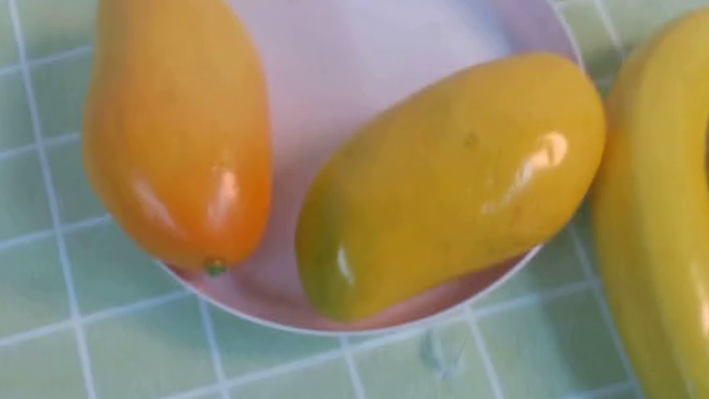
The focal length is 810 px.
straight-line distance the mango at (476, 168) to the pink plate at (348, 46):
109 mm
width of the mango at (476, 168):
62 mm
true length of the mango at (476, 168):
111 mm
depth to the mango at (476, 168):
259 mm
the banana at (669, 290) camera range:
269 mm
